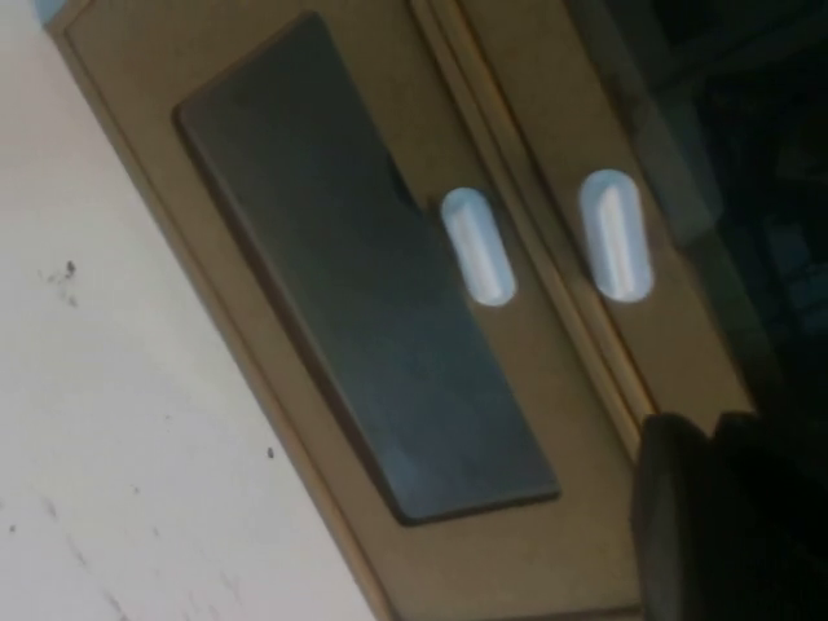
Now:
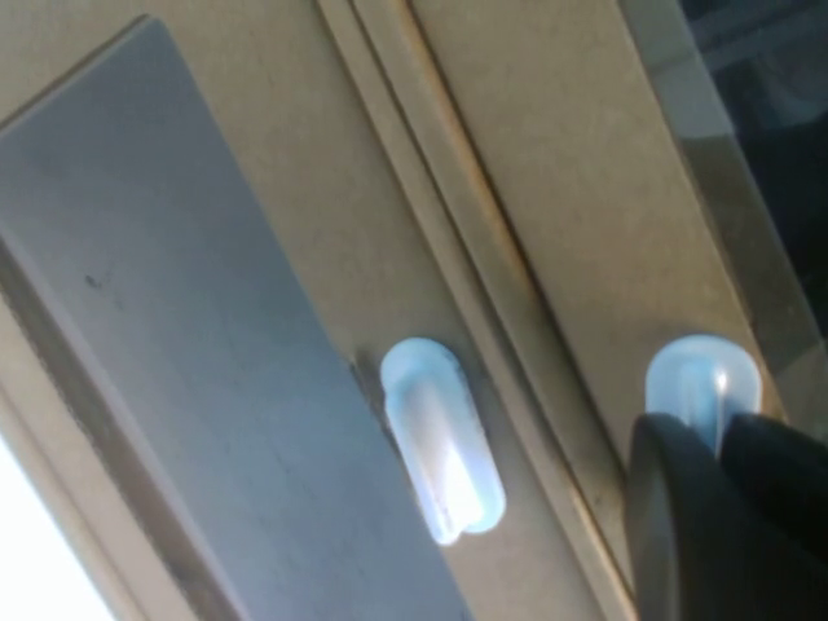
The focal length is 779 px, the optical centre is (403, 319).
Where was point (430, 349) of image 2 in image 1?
[470, 191]
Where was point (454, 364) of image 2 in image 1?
[484, 200]
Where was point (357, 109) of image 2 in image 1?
[429, 54]
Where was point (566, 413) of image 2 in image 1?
[546, 220]
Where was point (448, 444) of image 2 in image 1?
[481, 245]
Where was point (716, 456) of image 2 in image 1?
on the gripper
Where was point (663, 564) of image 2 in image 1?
on the gripper
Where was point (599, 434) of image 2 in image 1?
[565, 230]
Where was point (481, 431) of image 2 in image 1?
[500, 240]
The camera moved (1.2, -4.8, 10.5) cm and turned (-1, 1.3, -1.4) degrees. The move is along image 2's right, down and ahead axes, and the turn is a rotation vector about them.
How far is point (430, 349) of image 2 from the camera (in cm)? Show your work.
Same point in image 1: (470, 191)
Lens distortion: small
Corrected for the turn = (470, 191) rotated by (1, -1.3, 1.4) degrees = (456, 179)
Parallax in y = 179 − 349 = -170 px
Pixels from centre = 179 − 319 = -140 px
Depth = (focal length × move down − pixels from centre × move ahead) ÷ parallax = (779 × (-4.8) − (-140) × 10.5) ÷ (-170) = (-3739.2 − (-1470)) ÷ (-170) = -2269.2 ÷ (-170) = 13.3 cm
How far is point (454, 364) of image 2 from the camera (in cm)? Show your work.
Same point in image 1: (484, 200)
Lens distortion: small
Corrected for the turn = (484, 200) rotated by (1, -1.3, 1.4) degrees = (469, 188)
Parallax in y = 188 − 364 = -176 px
Pixels from centre = 188 − 319 = -131 px
Depth = (focal length × move down − pixels from centre × move ahead) ÷ parallax = (779 × (-4.8) − (-131) × 10.5) ÷ (-176) = (-3739.2 − (-1375.5)) ÷ (-176) = -2363.7 ÷ (-176) = 13.4 cm
